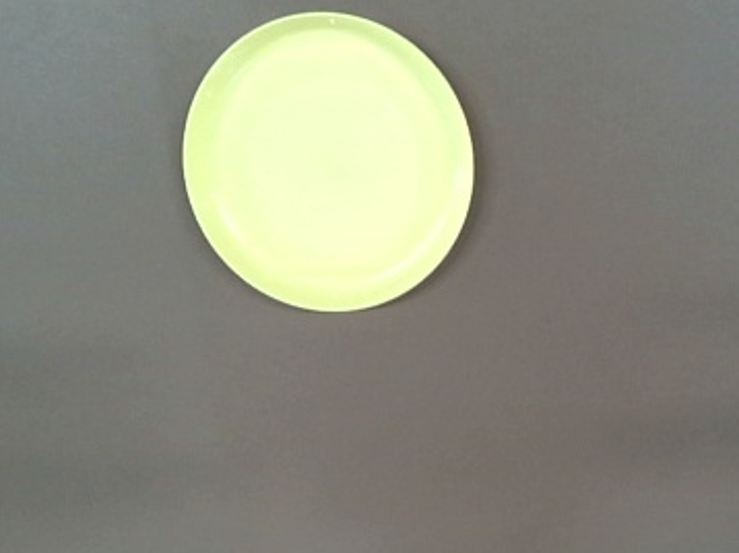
Ignore everything else; how wide is the yellow plate at (x=329, y=151)? Roughly is fine. Spell it out.
Eighteen centimetres.

